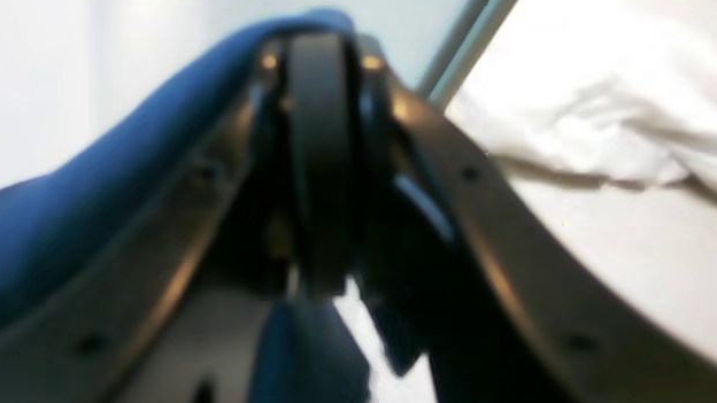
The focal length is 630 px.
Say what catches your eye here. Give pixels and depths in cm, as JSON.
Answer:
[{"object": "white cloth", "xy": [709, 159], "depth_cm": 61.9}]

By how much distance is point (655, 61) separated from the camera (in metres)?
0.678

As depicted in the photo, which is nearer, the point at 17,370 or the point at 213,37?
the point at 17,370

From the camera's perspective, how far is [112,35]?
46.6 centimetres

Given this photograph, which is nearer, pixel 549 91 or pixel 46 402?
pixel 46 402

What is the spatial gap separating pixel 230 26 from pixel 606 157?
354 mm

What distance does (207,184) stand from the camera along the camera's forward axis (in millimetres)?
84

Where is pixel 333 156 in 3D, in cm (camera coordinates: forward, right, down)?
(10.0, -0.4, -0.7)

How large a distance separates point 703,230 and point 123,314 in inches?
25.31

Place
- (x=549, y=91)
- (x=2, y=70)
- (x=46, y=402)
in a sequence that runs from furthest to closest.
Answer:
(x=549, y=91) > (x=2, y=70) > (x=46, y=402)

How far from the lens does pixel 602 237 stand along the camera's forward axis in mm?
541

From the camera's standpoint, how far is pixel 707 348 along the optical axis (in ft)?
1.663

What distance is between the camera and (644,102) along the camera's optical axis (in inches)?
24.06

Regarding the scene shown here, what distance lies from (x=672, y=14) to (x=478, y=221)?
0.939 m

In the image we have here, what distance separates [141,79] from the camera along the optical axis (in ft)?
1.478

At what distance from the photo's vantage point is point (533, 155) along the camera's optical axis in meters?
0.546

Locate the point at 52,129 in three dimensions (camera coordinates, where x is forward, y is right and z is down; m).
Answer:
(0.396, -0.197, -0.047)

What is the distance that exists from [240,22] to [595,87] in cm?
34.1
